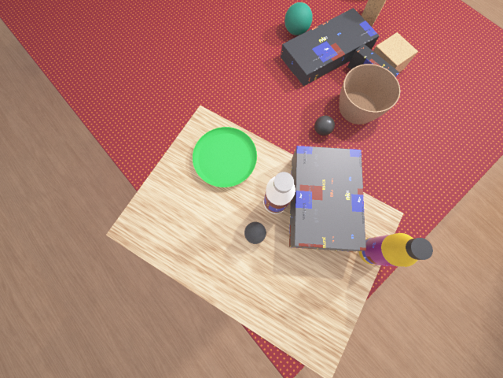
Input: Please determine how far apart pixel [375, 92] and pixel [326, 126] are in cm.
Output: 16 centimeters
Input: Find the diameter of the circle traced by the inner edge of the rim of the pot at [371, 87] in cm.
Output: 11 centimeters
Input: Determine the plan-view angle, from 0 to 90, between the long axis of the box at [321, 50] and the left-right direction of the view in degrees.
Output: 31°
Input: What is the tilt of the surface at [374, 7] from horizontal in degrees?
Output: 90°
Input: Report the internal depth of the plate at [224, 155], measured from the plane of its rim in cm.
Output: 1 centimeter
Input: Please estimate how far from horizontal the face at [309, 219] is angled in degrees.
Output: 0°
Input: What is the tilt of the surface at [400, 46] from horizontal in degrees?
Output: 0°
